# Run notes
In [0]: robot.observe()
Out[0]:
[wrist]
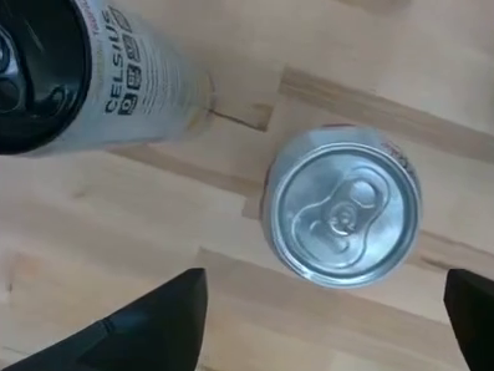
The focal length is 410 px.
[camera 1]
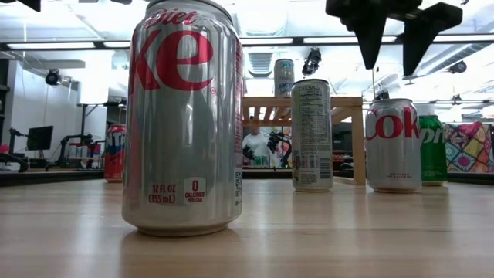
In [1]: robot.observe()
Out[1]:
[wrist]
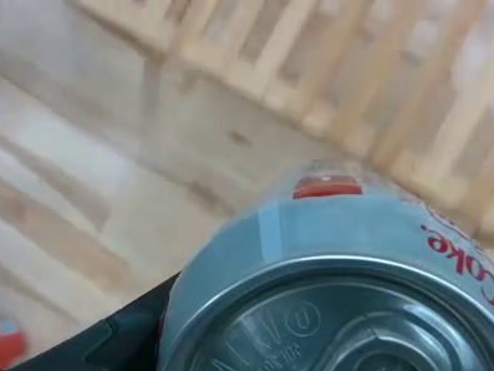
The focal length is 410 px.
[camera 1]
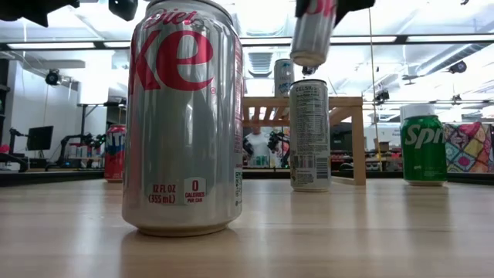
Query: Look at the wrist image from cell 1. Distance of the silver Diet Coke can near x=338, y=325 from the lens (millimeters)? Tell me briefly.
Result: Looking through the camera, the silver Diet Coke can near x=338, y=325 is about 63 millimeters away.
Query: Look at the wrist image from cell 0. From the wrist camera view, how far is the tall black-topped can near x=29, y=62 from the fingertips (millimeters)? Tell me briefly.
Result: The tall black-topped can near x=29, y=62 lies roughly 103 millimeters from the fingertips.
